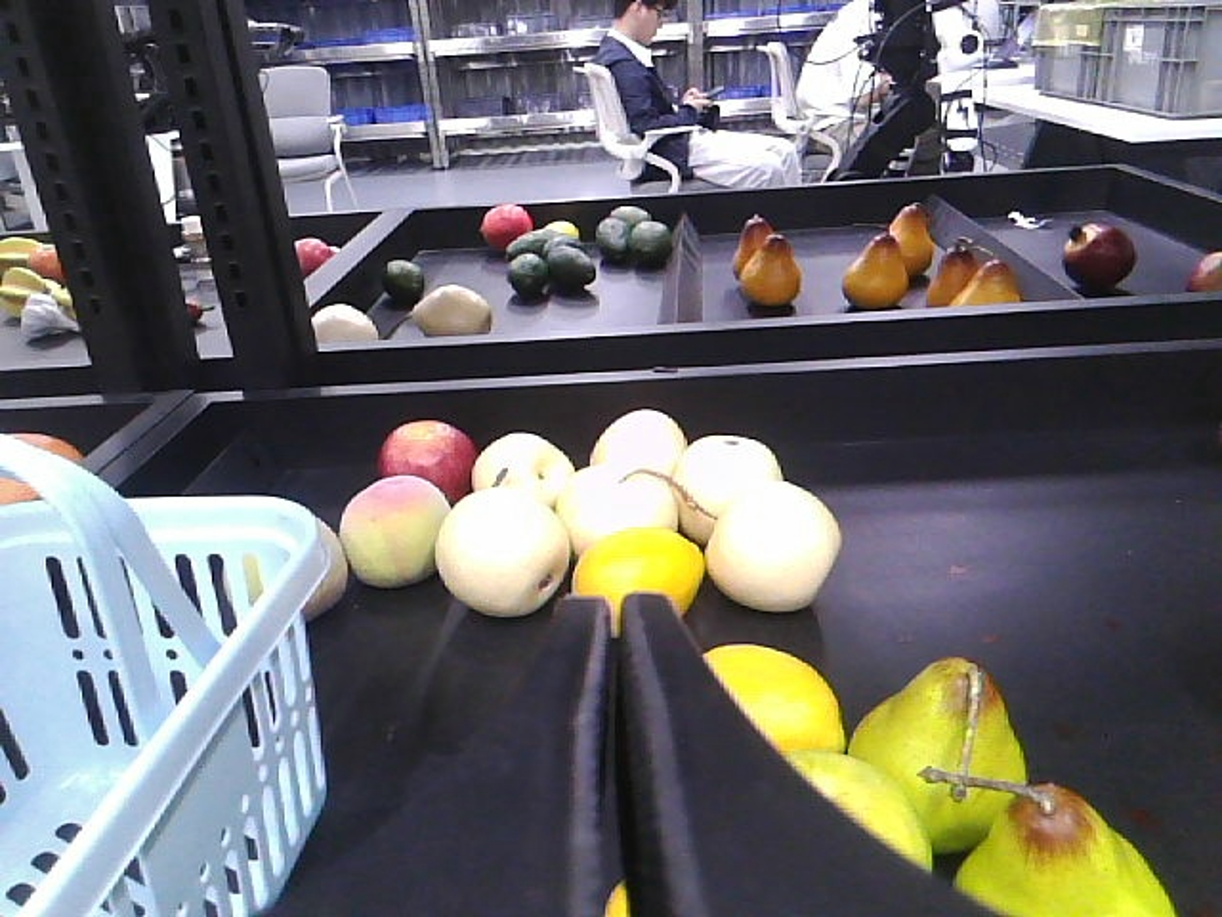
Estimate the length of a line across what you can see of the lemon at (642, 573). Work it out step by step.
Actual size ~ 8.2 cm
Endpoints: (573, 593), (700, 558)
Size in pixels = sqrt((700 - 573)**2 + (593 - 558)**2) = 132 px
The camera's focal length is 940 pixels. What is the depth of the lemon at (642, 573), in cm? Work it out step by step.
Distance = focal length * actual size / size in pixels = 940 * 8.2 / 132 = 58.4 cm
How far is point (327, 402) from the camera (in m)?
0.82
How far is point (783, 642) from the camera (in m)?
0.57
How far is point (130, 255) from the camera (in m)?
0.84
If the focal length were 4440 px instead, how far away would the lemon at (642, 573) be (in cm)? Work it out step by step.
Distance = focal length * actual size / size in pixels = 4440 * 8.2 / 132 = 275.8 cm
